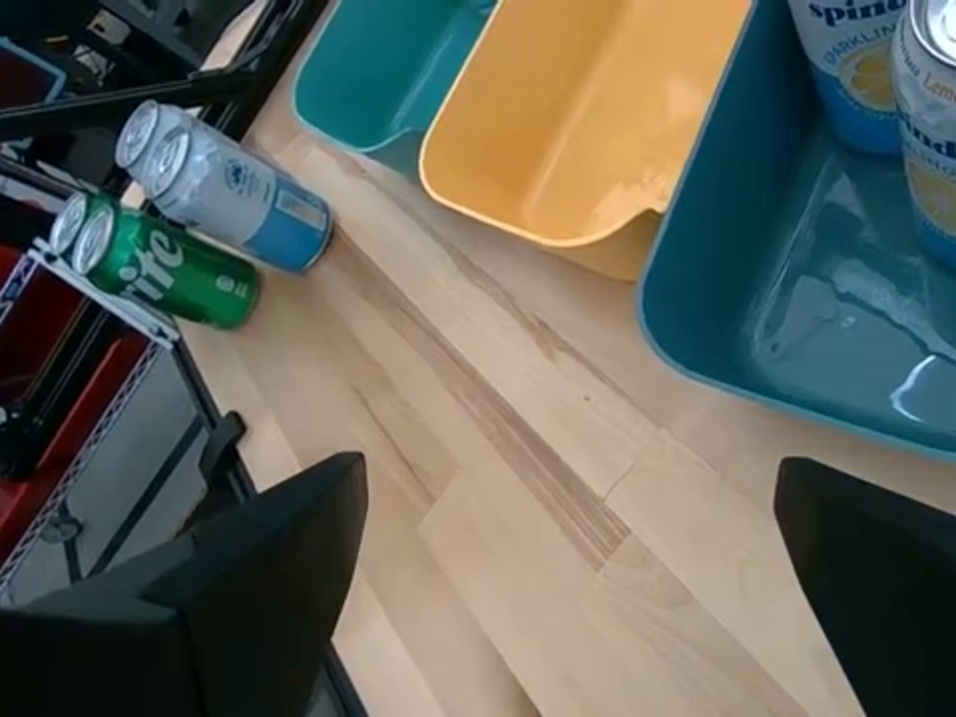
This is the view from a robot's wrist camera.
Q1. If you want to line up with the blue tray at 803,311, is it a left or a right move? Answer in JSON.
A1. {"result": "right"}

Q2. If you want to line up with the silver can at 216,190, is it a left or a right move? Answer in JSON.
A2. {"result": "left"}

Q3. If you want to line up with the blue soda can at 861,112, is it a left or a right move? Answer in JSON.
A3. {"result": "right"}

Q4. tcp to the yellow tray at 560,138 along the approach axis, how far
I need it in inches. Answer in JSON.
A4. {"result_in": 12.4}

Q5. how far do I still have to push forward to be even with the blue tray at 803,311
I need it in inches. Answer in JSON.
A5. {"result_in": 6.9}

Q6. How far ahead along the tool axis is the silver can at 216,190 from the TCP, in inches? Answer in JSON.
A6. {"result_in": 13.5}

